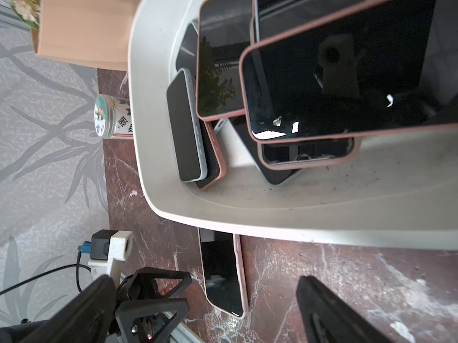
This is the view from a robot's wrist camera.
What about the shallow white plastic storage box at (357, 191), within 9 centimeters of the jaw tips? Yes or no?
no
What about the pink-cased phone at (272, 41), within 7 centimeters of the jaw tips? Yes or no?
no
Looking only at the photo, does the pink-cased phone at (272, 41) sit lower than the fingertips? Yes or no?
no
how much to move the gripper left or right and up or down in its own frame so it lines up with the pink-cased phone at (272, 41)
right by 5.0 centimeters, then up by 10.7 centimeters
